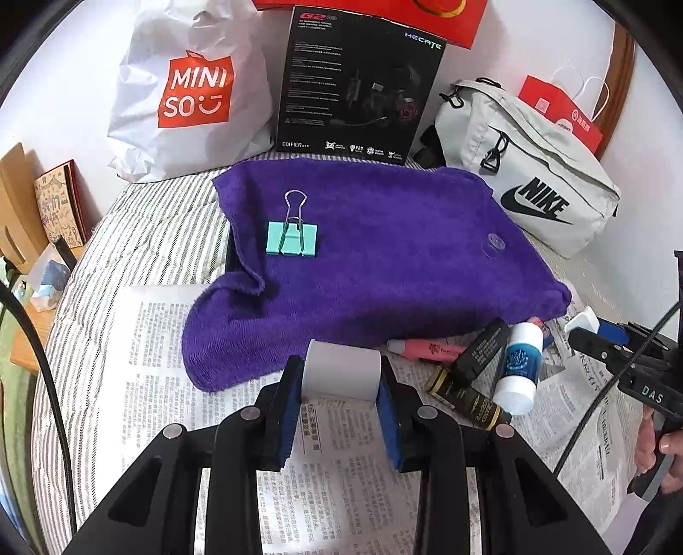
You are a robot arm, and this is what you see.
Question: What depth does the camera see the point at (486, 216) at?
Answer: 12.2 inches

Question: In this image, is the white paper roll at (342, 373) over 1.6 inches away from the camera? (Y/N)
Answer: Y

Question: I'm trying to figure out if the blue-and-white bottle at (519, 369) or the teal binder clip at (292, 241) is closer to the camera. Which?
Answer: the blue-and-white bottle

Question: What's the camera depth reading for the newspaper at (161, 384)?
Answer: 5.5 inches

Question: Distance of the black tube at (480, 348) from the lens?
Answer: 6.8 inches

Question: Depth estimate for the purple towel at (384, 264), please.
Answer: 9.1 inches

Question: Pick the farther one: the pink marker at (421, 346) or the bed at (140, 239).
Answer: the bed

